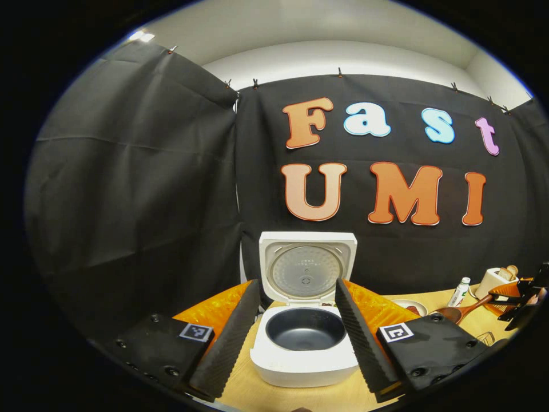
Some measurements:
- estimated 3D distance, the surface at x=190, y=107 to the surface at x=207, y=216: 62.4 cm
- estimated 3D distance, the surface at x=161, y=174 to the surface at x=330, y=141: 79.4 cm
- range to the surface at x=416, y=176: 66.1 cm
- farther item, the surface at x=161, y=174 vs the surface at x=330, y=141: the surface at x=330, y=141
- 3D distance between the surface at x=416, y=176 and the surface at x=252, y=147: 91.9 cm
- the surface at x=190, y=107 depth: 70.8 cm
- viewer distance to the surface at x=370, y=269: 77.9 cm
